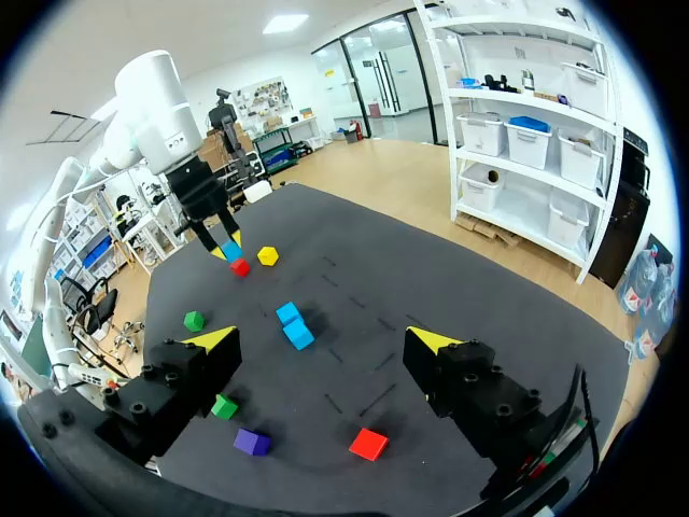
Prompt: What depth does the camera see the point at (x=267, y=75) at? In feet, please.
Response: 10.6 feet

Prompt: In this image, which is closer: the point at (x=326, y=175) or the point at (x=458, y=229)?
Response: The point at (x=458, y=229)

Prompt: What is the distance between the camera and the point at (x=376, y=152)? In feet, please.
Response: 10.9 feet

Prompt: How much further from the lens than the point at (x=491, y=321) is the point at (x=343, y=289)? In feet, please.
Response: 0.4 feet

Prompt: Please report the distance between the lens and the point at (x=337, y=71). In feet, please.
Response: 11.2 feet

